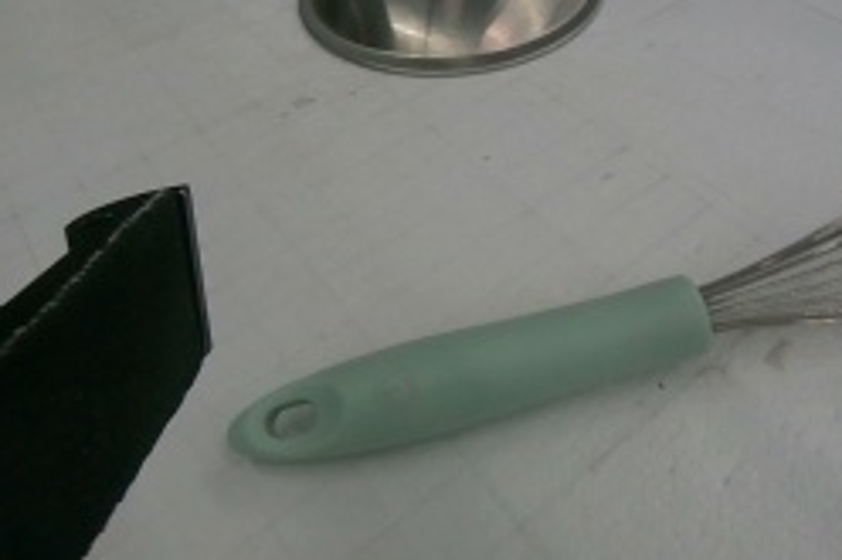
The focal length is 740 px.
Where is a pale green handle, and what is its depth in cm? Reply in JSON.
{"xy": [453, 378], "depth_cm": 18.4}
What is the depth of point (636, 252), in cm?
23.5
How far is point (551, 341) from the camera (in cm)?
19.0
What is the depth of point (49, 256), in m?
0.246
